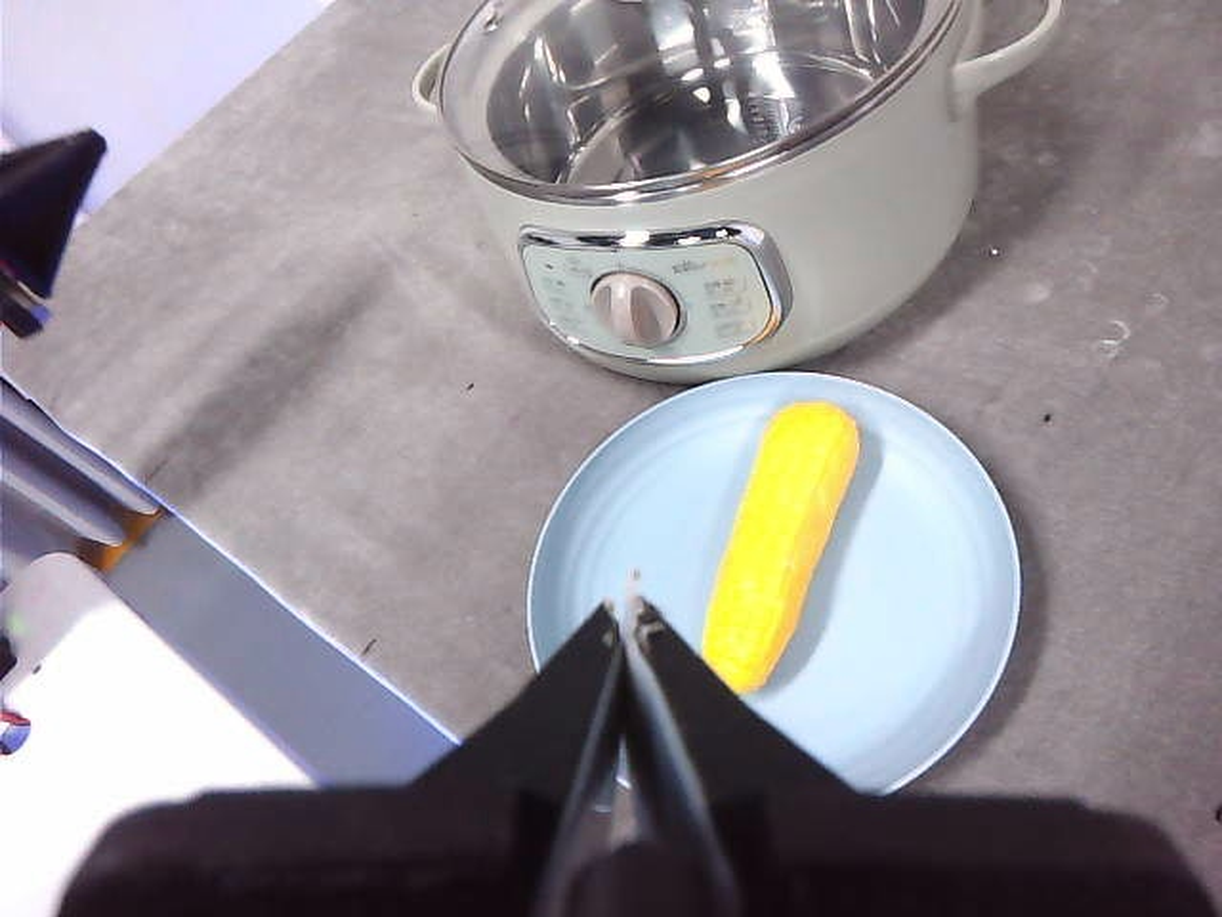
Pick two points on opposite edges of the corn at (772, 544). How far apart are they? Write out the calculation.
True size ≈ 3.6 cm
Endpoints: (733, 531), (818, 559)
Size in the image = √((818 - 733)² + (559 - 531)²) = 89 px
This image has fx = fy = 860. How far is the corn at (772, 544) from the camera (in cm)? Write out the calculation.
Depth = focal length × true size / size in the image = 860 × 3.6 / 89 = 34.8 cm
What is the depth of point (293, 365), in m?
0.556
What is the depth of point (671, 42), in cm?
47.8
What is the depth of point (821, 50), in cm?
47.3
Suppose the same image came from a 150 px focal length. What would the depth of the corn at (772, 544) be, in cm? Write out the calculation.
Depth = focal length × true size / size in the image = 150 × 3.6 / 89 = 6.1 cm
